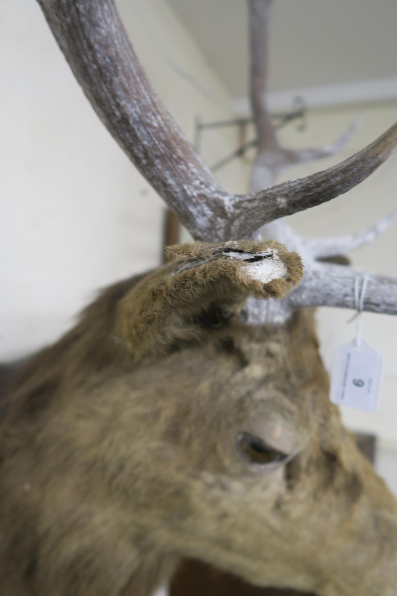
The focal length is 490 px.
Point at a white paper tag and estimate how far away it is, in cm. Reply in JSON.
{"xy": [356, 377], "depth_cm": 36.9}
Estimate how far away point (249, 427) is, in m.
0.371
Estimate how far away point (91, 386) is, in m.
0.403
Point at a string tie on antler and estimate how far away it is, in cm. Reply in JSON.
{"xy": [359, 304], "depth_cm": 35.8}
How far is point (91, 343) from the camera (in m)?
0.417
